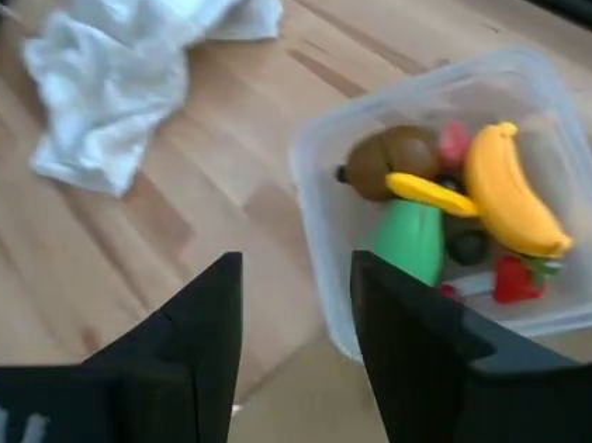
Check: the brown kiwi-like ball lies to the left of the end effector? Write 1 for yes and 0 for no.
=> 0
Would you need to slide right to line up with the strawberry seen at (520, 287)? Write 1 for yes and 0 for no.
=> 1
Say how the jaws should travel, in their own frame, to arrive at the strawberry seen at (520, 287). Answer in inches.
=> right: 6.3 inches, then down: 4.2 inches, then forward: 6.4 inches
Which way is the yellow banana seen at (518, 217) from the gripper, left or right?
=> right
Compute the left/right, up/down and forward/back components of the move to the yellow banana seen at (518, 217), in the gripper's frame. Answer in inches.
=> right: 6.1 inches, then down: 2.5 inches, then forward: 6.8 inches
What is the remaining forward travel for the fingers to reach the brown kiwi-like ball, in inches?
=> about 8.4 inches
